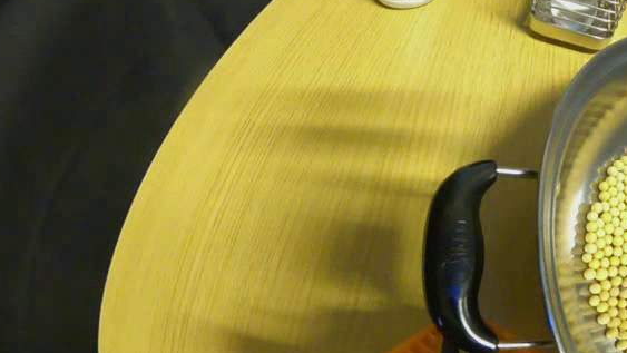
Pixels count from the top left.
What is the distance between the spot at pixel (275, 12) and the spot at pixel (317, 115), measured point to point? Measure in cm.

It comes to 17.5 centimeters.

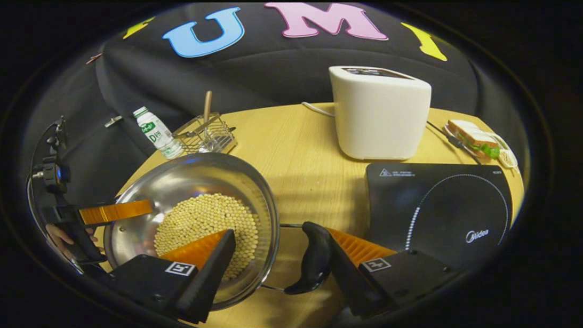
What is the distance between the steel pot at (197, 182) and the white toaster at (379, 112), measured point to point? Measure in cm.

It comes to 27.0 centimeters.

